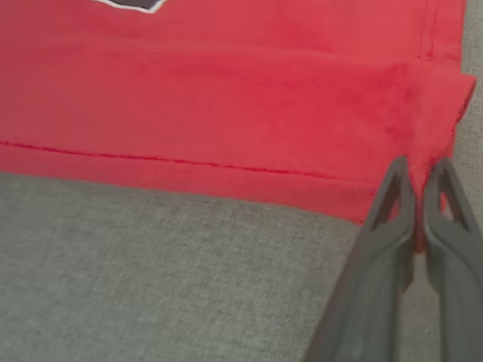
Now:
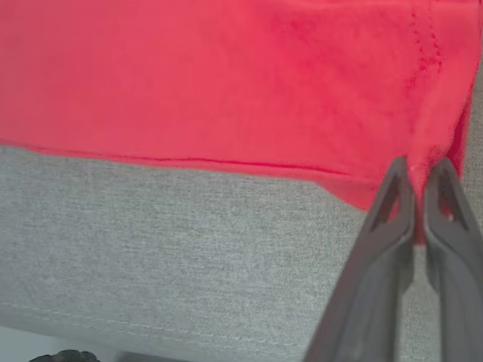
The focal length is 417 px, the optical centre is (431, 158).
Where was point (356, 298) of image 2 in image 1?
on the gripper
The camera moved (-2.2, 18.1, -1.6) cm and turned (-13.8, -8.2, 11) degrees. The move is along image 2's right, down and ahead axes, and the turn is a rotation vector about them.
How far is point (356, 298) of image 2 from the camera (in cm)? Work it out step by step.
In image 1: it moves with the camera, so can't triangulate
Depth by eye ≈ 6.6 cm
